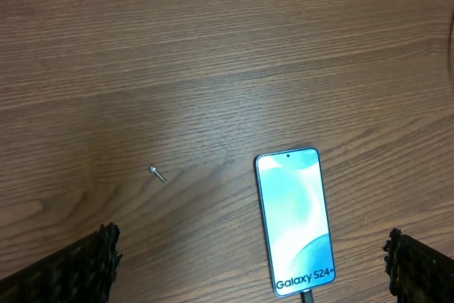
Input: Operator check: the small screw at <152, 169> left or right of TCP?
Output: Left
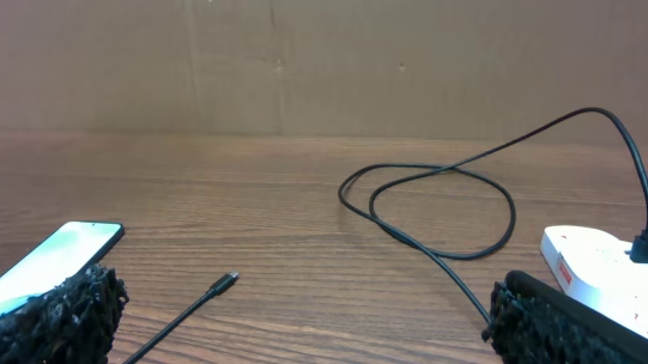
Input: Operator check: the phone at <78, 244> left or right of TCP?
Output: Left
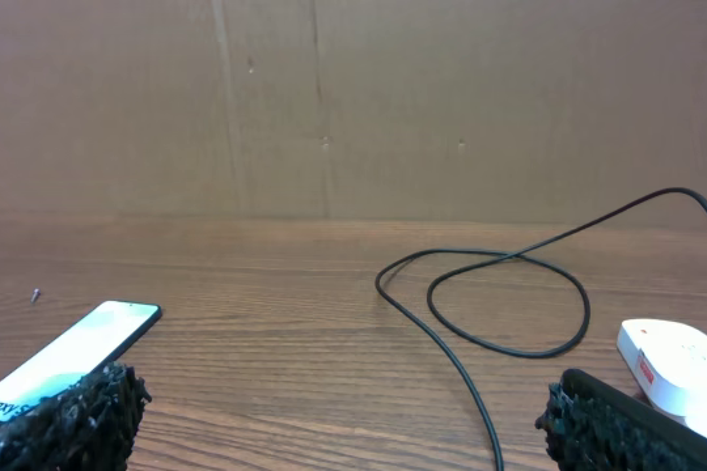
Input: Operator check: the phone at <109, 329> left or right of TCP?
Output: Left
